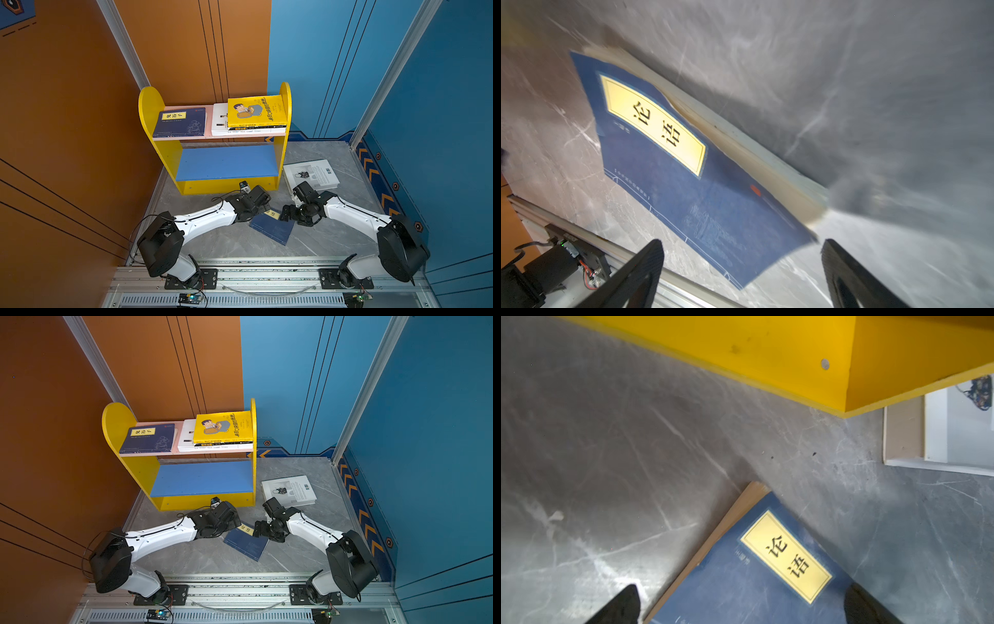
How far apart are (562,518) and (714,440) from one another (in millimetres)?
114

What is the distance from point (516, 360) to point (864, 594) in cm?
22.4

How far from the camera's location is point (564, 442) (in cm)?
13.9

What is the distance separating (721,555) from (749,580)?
0.117 ft

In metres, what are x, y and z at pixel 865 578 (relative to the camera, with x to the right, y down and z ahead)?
(0.128, 0.111, 0.235)

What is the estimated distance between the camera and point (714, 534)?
0.171 metres

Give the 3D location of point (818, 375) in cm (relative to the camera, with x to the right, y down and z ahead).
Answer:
(6.6, -8.2, 20.3)

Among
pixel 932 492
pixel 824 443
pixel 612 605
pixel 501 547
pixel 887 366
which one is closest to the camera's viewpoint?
pixel 612 605

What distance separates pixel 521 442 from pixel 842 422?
10.22 inches

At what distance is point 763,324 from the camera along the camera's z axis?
18.4 cm

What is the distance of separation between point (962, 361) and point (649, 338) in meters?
0.197

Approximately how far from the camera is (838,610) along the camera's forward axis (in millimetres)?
206

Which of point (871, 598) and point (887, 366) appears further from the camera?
point (887, 366)

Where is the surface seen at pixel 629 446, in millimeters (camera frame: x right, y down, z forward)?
(-85, -16, 153)

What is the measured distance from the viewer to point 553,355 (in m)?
0.138

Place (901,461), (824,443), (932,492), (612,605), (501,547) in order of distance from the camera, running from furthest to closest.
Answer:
(932,492)
(901,461)
(824,443)
(501,547)
(612,605)

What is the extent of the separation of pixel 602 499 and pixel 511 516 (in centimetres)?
4.8

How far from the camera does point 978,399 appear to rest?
0.246 metres

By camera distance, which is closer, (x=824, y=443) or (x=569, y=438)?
(x=569, y=438)

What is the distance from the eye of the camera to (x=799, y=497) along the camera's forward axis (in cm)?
20.7

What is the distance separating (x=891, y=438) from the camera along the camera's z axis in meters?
0.241

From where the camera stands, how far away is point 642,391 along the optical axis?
157 mm

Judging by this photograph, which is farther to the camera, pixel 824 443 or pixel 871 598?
pixel 824 443
